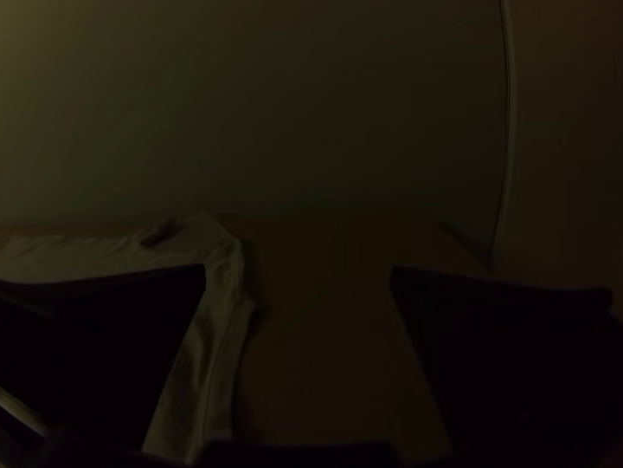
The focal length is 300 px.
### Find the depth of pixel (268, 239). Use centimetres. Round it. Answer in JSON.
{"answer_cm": 47}

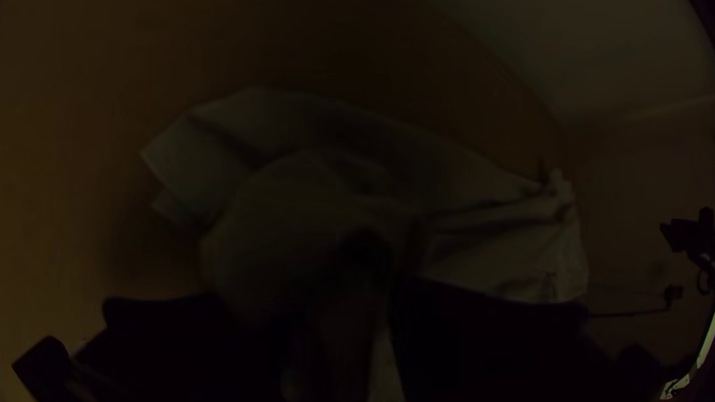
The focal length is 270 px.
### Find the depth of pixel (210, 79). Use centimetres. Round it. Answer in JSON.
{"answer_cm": 10}

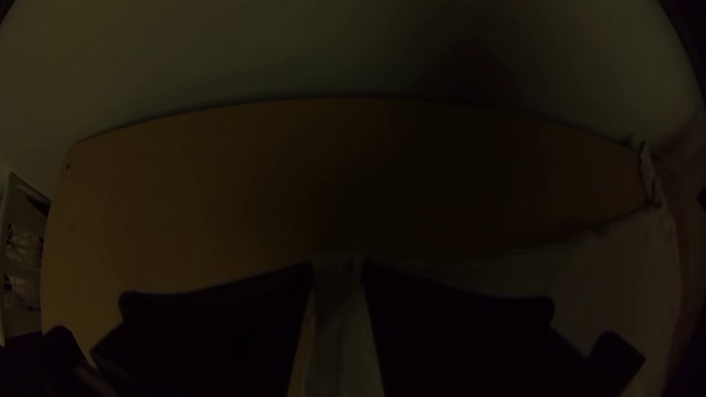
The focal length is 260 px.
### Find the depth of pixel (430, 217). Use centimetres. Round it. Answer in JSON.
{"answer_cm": 13}

